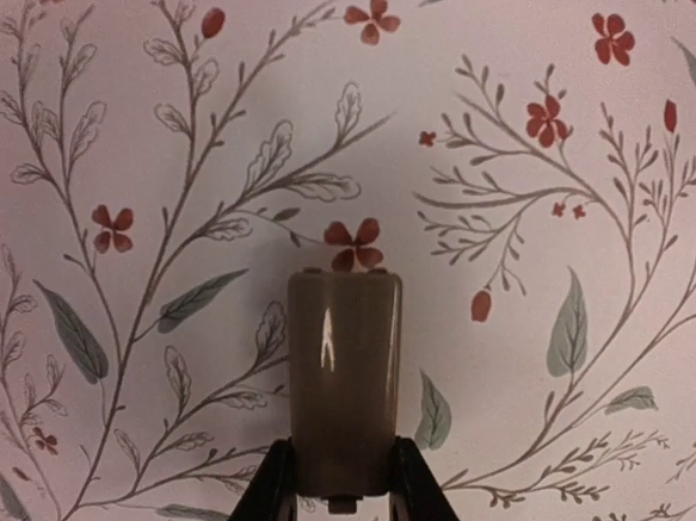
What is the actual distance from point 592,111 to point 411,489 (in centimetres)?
10.1

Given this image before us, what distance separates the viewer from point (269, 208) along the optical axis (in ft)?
0.306

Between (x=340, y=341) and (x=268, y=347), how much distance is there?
26mm

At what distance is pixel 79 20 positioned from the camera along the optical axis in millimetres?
81

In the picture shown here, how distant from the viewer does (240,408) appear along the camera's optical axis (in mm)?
104

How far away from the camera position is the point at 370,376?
84 millimetres

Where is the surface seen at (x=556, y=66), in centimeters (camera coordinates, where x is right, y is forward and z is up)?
(5.4, 8.7, 5.0)

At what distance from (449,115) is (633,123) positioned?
5.6 cm

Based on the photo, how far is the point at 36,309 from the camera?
3.84 inches

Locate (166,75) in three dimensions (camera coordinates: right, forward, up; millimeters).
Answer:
(-44, 86, 45)

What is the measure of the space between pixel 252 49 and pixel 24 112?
0.070 metres

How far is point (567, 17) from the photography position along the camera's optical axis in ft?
0.276

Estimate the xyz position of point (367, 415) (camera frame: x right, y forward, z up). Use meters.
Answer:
(0.004, 0.085, -0.034)

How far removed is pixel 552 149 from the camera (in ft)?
0.301

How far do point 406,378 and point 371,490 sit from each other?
3.1 centimetres

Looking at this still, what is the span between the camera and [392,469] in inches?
3.44

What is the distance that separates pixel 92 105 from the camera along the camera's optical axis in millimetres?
86

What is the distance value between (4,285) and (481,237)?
0.461ft
